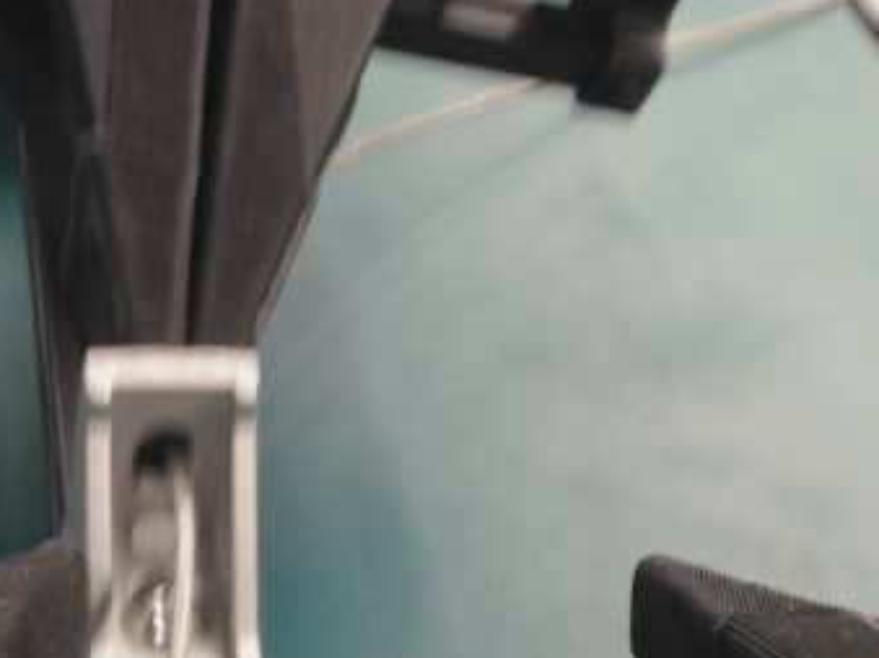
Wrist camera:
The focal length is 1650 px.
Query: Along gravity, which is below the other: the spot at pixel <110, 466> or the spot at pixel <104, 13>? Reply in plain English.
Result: The spot at pixel <110, 466> is lower.
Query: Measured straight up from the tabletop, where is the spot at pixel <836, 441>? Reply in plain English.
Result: It's 0 millimetres up.
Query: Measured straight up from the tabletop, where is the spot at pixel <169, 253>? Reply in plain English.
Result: It's 68 millimetres up.
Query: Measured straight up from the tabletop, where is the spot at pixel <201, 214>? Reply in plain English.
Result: Its height is 71 millimetres.
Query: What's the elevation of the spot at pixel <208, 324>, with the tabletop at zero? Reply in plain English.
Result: Its height is 62 millimetres.
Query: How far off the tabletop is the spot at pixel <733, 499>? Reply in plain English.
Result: Its height is 0 millimetres.
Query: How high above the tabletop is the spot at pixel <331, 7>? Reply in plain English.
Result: It's 91 millimetres up.
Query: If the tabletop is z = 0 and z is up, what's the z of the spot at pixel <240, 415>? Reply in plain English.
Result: It's 60 millimetres up.
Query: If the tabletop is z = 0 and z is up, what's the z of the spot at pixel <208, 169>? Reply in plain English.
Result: It's 75 millimetres up.
